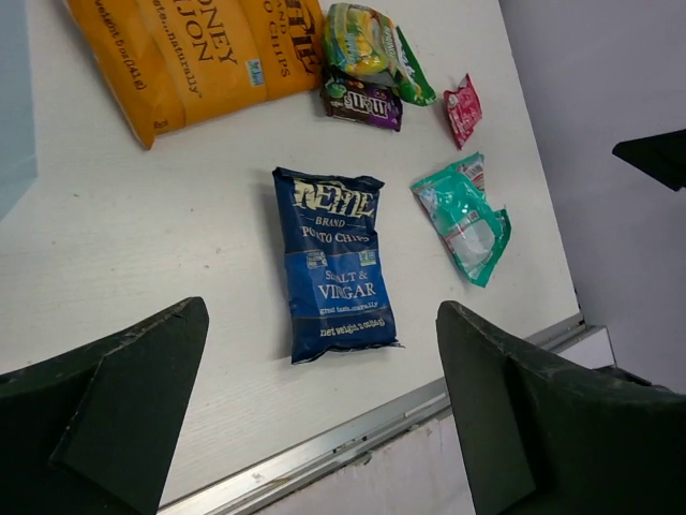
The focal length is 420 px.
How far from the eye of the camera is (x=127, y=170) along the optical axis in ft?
1.22

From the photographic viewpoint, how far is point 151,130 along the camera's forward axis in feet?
1.21

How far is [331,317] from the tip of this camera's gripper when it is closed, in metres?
0.27

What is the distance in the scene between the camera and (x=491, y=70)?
2.440 feet

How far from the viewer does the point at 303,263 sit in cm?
41.4

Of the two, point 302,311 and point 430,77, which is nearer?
point 302,311

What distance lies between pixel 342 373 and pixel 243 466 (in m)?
0.14

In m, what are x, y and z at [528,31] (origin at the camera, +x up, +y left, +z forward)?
(0.454, -0.384, 0.823)

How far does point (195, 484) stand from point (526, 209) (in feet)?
2.13

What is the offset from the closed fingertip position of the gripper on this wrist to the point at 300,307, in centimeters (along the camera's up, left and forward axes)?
(-2.8, 2.8, 26.1)

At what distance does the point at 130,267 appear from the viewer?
36.0 centimetres

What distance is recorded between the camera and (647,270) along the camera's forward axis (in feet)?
2.41

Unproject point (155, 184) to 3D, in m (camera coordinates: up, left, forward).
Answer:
(0.071, 0.164, 0.383)

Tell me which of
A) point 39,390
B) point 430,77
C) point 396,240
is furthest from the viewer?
point 430,77

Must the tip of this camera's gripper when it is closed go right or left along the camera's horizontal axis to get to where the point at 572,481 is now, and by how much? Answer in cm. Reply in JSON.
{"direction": "right", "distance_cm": 4.3}

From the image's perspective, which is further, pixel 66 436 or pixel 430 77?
pixel 430 77

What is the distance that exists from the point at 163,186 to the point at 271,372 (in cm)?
20.6

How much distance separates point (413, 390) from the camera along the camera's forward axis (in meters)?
0.52

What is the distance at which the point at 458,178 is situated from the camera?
0.58 m

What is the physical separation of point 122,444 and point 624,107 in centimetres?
88.8

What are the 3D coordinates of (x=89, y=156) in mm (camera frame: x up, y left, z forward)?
(90, 210, 356)

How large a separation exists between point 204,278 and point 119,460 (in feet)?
1.02

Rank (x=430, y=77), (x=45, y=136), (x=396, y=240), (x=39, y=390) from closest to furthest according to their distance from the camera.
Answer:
(x=39, y=390) < (x=45, y=136) < (x=396, y=240) < (x=430, y=77)

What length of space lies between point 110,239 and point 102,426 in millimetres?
309

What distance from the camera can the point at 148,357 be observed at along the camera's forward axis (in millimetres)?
106

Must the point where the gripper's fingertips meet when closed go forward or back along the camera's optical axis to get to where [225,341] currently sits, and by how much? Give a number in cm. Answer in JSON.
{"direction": "forward", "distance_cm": 24.6}
